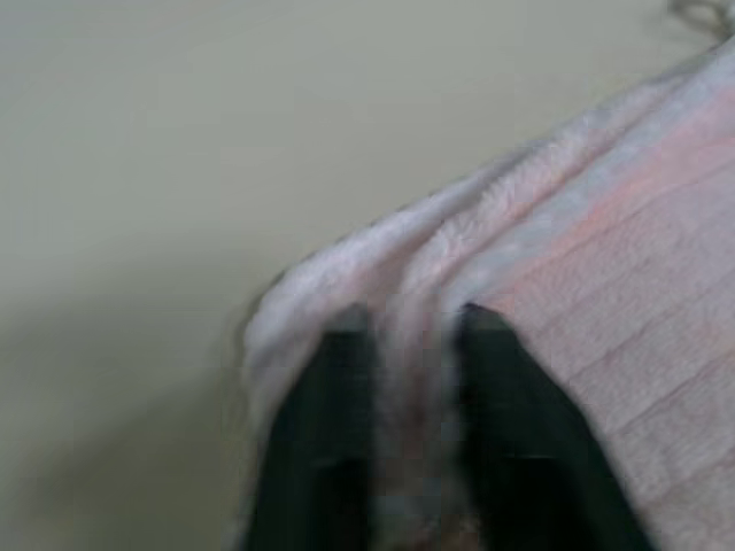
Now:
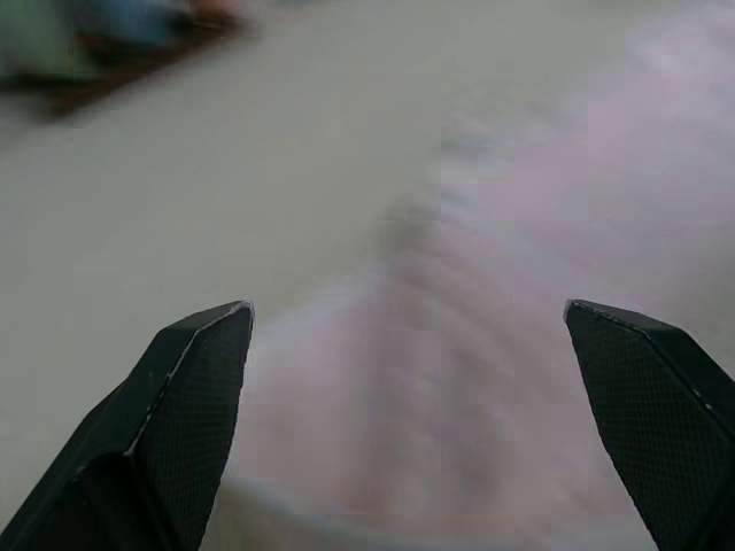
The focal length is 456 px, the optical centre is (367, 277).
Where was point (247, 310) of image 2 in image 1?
on the gripper
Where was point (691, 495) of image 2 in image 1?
on the gripper
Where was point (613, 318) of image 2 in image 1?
on the gripper
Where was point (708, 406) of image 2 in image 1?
on the gripper
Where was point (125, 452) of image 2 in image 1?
on the gripper
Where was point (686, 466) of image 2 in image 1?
on the gripper
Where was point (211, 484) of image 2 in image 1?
on the gripper
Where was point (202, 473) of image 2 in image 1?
on the gripper
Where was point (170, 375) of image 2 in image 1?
on the gripper
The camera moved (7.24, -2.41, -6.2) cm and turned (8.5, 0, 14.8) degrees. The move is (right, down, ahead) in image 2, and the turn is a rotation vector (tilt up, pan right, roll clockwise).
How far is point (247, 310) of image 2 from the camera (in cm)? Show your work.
Same point in image 1: it moves with the camera, so can't triangulate
Depth ≈ 10.1 cm
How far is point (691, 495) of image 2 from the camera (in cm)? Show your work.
Same point in image 1: it moves with the camera, so can't triangulate
Depth ≈ 6.3 cm
